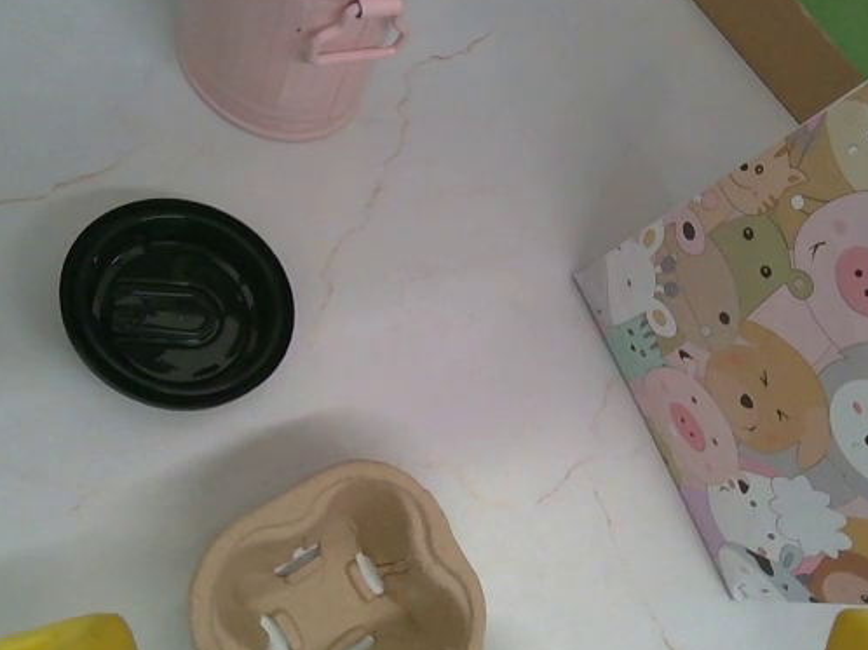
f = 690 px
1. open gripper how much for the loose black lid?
89 mm
